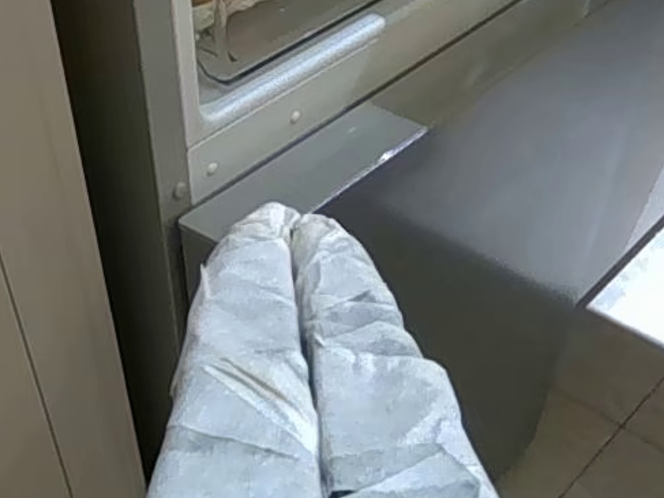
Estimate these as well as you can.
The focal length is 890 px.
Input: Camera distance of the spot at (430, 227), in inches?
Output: 28.8 in
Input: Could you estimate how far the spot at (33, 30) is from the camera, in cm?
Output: 45.3 cm
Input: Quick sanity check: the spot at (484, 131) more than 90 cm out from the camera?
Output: nope
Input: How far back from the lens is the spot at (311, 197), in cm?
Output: 59.5 cm
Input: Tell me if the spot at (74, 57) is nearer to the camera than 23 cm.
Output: nope
